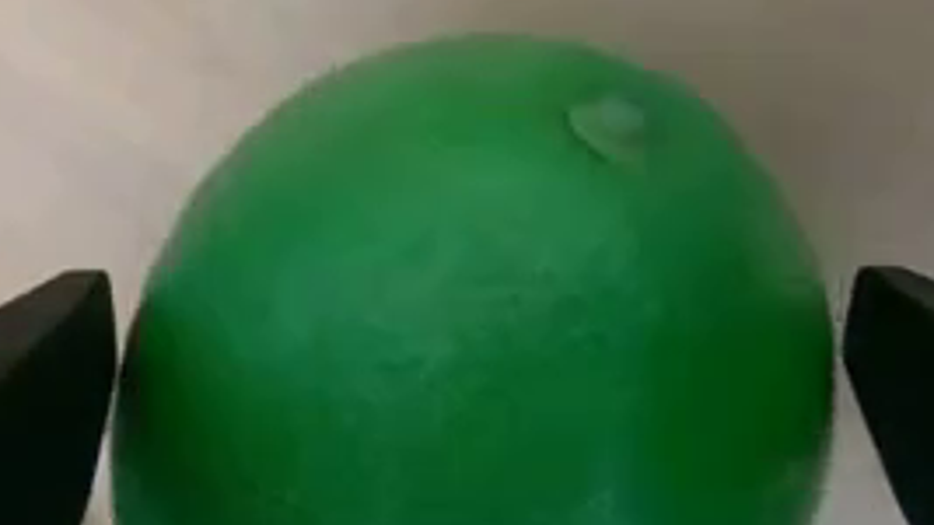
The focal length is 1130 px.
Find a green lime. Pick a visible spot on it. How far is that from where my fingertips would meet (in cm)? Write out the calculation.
Where the fingertips would meet: at (477, 311), depth ≈ 10.9 cm
Green lime: at (477, 414), depth ≈ 8.8 cm
Ahead = object depth − fingertip depth = 8.8 − 10.9 = -2.1 cm
Right of the fingertips ≈ -0.2 cm
Down from the fingertips ≈ 0.4 cm
Total distance = √(ahead² + right² + down²) = √((-2.1)² + (-0.2)² + 0.4²) = 2.1 cm
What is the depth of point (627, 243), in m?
0.092
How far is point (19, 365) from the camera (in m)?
0.084
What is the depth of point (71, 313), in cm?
9.5
